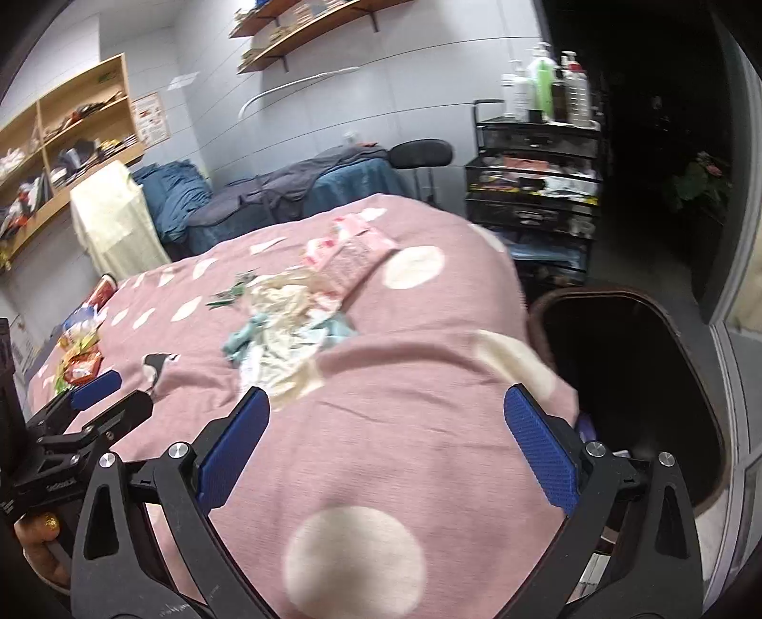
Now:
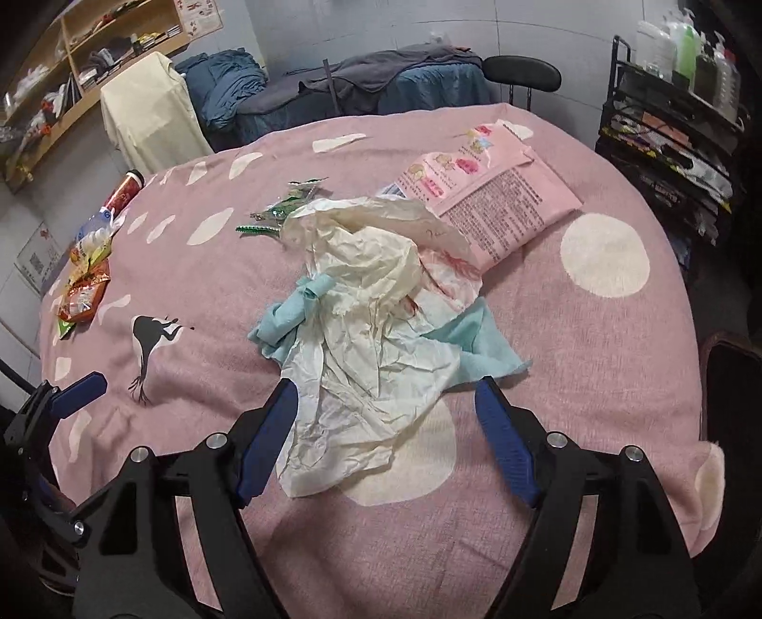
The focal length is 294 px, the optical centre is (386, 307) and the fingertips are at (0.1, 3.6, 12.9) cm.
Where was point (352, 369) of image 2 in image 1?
[276, 351]
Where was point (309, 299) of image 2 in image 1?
[254, 324]
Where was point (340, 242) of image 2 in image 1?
[271, 294]
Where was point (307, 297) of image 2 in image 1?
[253, 323]
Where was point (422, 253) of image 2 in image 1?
[314, 294]
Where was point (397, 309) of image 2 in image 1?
[299, 318]
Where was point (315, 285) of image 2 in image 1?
[257, 317]
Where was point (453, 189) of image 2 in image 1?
[323, 258]
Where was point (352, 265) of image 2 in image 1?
[277, 303]
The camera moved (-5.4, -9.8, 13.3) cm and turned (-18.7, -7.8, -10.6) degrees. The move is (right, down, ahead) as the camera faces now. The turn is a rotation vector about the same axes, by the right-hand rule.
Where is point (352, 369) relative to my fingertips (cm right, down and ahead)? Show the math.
Same point in image 1: (276, 351)
Lens distortion: small
Without the rotation = (276, 351) rotated by (18.7, 7.8, 10.6) degrees = (321, 238)
Disparity in y = 238 - 369 = -131 px
Pixels from centre = 238 - 307 = -69 px
Depth = (focal length * move down - pixels from centre * move ahead) / disparity = (294 * (-9.8) - (-69) * 13.3) / (-131) = (-2881.2 - (-917.7)) / (-131) = -1963.5 / (-131) = 15.0 cm
Right of the camera = (x - centre x) * depth / focal length = (352 - 386) * 15.0 / 294 = -1.7 cm
Down from the camera = (y - centre y) * depth / focal length = (369 - 307) * 15.0 / 294 = 3.2 cm
Offset = (right, down, depth) - fingertips = (-1.7, 3.2, 15.0) - (0.1, 3.6, 12.9) = (-1.8, -0.4, 2.1) cm
If I closed now, would that point be between the fingertips? no
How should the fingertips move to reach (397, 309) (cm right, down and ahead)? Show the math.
Same point in image 1: (299, 318)
Lens distortion: small
Without the rotation = (299, 318) rotated by (18.7, 7.8, 10.6) degrees = (347, 208)
Disparity in y = 208 - 309 = -101 px
Pixels from centre = 208 - 307 = -99 px
Depth = (focal length * move down - pixels from centre * move ahead) / disparity = (294 * (-9.8) - (-99) * 13.3) / (-101) = (-2881.2 - (-1316.7)) / (-101) = -1564.5 / (-101) = 15.5 cm
Right of the camera = (x - centre x) * depth / focal length = (397 - 386) * 15.5 / 294 = 0.6 cm
Down from the camera = (y - centre y) * depth / focal length = (309 - 307) * 15.5 / 294 = 0.1 cm
Offset = (right, down, depth) - fingertips = (0.6, 0.1, 15.5) - (0.1, 3.6, 12.9) = (0.5, -3.5, 2.6) cm
If I closed now, would that point be between the fingertips? no
